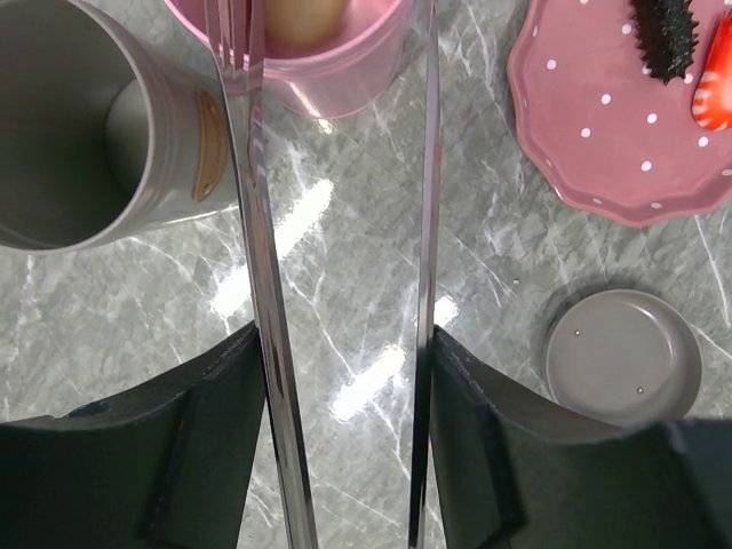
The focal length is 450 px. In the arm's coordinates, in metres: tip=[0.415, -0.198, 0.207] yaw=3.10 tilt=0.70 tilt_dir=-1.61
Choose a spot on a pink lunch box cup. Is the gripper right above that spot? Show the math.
Pink lunch box cup: pixel (344, 71)
Where the gripper would land: (359, 255)
Offset right in the image ≈ -0.004 m
Offset up in the image ≈ 0.098 m
Image right, in the arm's axes = (cos(yaw), sin(yaw)) = (cos(3.10), sin(3.10)) = (-0.999, 0.042)
Image up, in the arm's axes = (-sin(yaw), cos(yaw)) = (-0.042, -0.999)
Move = offset right × image right + offset up × image up = -0.004 × (-0.999, 0.042) + 0.098 × (-0.042, -0.999) = (0.000, -0.098) m
Target = tip + move = (0.415, -0.198) + (0.000, -0.098) = (0.415, -0.296) m
Distance to move = √(0.000² + (-0.098)²) = 0.098 m
Lined up (within 0.02 m)? 0.098 ≥ 0.02, so no
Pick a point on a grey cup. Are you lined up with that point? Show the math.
Grey cup: pixel (70, 137)
Where the gripper would land: (359, 255)
Offset right in the image ≈ -0.175 m
Offset up in the image ≈ 0.079 m
Image right, in the arm's axes = (cos(yaw), sin(yaw)) = (cos(3.10), sin(3.10)) = (-0.999, 0.042)
Image up, in the arm's axes = (-sin(yaw), cos(yaw)) = (-0.042, -0.999)
Move = offset right × image right + offset up × image up = -0.175 × (-0.999, 0.042) + 0.079 × (-0.042, -0.999) = (0.172, -0.086) m
Target = tip + move = (0.415, -0.198) + (0.172, -0.086) = (0.587, -0.284) m
Distance to move = √(0.172² + (-0.086)²) = 0.192 m
Lined up (within 0.02 m)? 0.192 ≥ 0.02, so no
